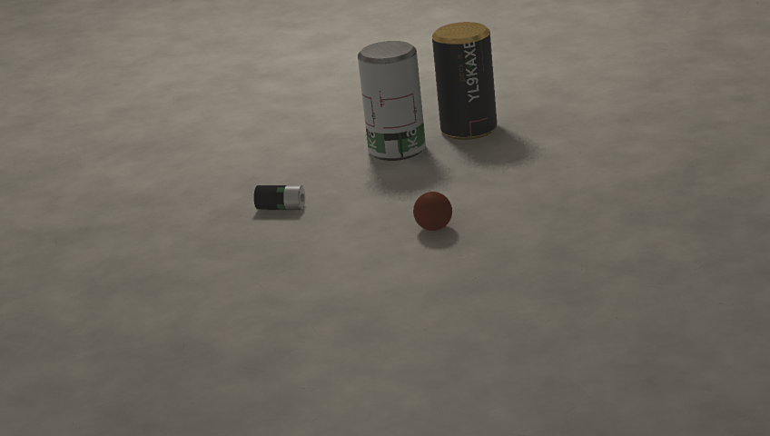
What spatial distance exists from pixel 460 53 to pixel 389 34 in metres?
0.436

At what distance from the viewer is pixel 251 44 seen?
88.56 inches

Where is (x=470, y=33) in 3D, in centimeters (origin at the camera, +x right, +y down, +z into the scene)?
(9.6, -20.8, 181.9)

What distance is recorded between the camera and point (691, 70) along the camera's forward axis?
1.986 metres

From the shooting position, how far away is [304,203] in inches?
68.18

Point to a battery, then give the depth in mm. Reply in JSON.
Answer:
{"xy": [279, 197], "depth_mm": 1715}

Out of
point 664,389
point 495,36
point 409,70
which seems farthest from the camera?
point 495,36

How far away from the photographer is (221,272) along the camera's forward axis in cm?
160.7

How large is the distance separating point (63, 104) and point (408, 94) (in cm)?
54.3

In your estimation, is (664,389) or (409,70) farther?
(409,70)

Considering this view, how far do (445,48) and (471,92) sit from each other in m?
0.059

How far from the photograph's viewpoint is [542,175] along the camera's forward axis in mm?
1743

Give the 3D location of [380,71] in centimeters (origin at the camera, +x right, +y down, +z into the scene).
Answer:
(-0.5, -16.1, 177.4)

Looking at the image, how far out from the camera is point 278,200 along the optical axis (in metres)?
1.716

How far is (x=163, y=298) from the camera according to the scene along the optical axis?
1.569 meters

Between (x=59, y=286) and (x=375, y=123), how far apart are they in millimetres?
407

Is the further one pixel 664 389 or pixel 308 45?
pixel 308 45

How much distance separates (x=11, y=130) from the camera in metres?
2.037
